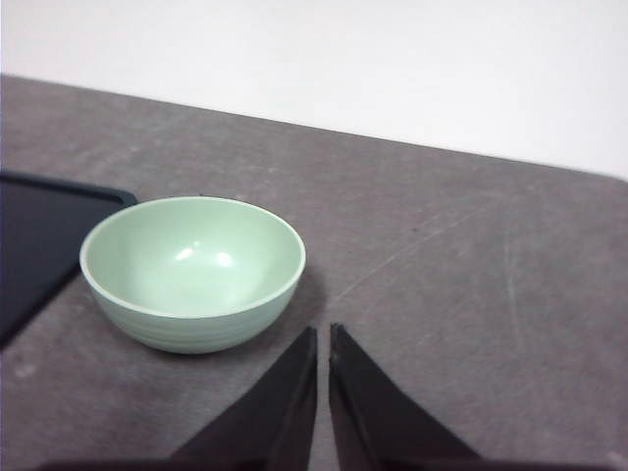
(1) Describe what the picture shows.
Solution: An empty pale green bowl sits on a mottled grey-brown surface beside a flat black object, with dark gripper fingers at the bottom and a white background behind.
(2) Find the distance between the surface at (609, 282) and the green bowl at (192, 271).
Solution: 388 mm
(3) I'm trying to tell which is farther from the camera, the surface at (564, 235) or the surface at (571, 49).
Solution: the surface at (571, 49)
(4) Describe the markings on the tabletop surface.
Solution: Mottled, with faint pale scratches
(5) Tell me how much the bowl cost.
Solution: I can't tell the bowl's price from a photo.
